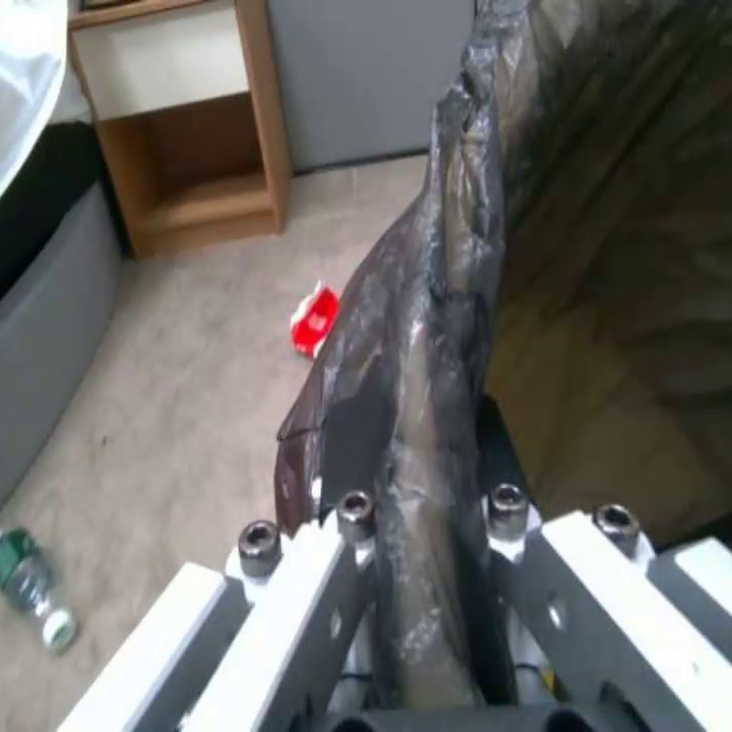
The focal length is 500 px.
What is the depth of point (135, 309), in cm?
112.8
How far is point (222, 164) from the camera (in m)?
1.492
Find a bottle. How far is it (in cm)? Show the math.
Pixel: (21, 572)
Opposite edges: (10, 603), (52, 574)
Apparent span = √((52 − 10)² + (603 − 574)²) = 51 px
Actual span ≈ 6.0 cm
Distance from the camera = focal length × actual span / apparent span = 500 × 6.0 / 51 = 58.8 cm
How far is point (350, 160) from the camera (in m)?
1.536
